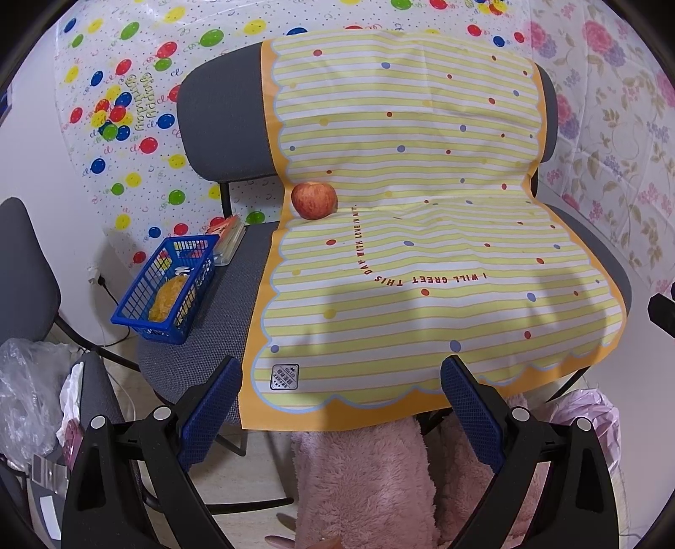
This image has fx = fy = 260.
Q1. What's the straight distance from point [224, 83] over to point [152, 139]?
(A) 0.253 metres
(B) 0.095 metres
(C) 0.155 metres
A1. (A)

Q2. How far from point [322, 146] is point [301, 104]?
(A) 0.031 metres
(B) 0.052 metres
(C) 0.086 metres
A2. (C)

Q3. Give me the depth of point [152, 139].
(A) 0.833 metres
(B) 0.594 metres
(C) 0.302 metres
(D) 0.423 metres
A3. (D)

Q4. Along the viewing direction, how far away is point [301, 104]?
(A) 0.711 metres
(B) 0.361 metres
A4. (B)

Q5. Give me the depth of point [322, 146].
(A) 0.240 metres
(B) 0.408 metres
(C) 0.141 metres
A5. (B)

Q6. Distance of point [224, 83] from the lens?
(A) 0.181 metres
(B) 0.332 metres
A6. (B)

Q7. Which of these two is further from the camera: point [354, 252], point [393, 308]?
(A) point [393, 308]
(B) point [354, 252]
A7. (B)

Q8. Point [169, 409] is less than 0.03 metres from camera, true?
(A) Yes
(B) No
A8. (B)

